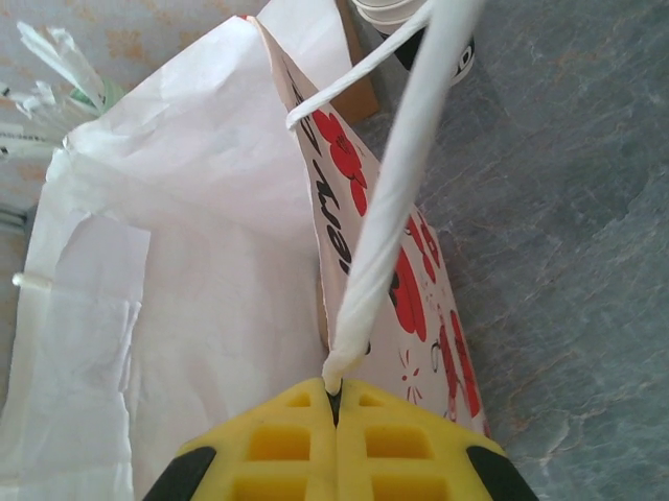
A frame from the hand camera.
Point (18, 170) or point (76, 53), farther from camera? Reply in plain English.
Ranking point (18, 170) and point (76, 53) by depth, the farther comes out as point (18, 170).
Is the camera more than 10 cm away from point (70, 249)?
yes
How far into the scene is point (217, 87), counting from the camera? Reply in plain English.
In camera coordinates, point (217, 87) has a depth of 17.6 cm.
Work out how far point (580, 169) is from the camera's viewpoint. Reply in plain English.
Relative to the camera, point (580, 169) sits at a depth of 32.2 cm.
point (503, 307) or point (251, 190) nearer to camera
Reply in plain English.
From the camera's viewpoint, the closer of point (503, 307) and point (251, 190) is point (251, 190).
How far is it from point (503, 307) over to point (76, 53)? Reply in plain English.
The segment joining point (503, 307) and point (76, 53) has a length of 45.3 cm.
